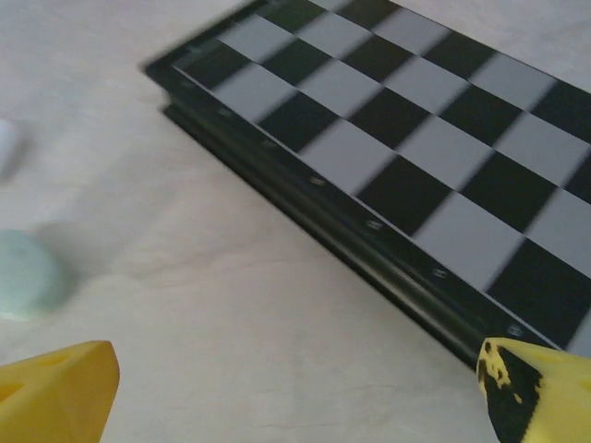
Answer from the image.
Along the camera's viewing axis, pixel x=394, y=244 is 0.18 meters out.
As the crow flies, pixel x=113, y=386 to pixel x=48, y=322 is 0.16 meters.
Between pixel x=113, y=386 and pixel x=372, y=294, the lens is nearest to pixel x=113, y=386.
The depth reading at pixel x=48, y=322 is 0.21 meters.
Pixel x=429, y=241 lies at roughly 0.18 meters from the camera.
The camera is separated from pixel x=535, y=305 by 0.17 meters.
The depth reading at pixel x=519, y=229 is 0.18 meters.
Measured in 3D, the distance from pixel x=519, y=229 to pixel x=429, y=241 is 0.05 meters.
